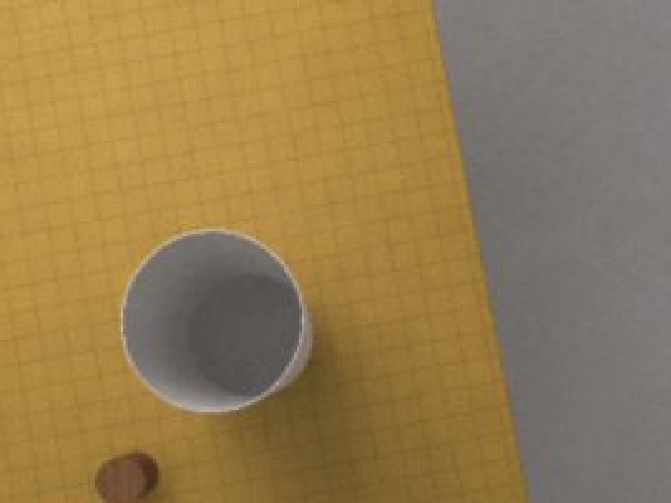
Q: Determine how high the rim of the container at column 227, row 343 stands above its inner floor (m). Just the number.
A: 0.24
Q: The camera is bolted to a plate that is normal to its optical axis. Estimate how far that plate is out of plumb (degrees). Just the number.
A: 82
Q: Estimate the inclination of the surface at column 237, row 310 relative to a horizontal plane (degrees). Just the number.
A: 0
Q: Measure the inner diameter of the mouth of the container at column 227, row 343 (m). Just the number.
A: 0.14
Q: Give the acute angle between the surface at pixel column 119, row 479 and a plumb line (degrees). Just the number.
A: 90
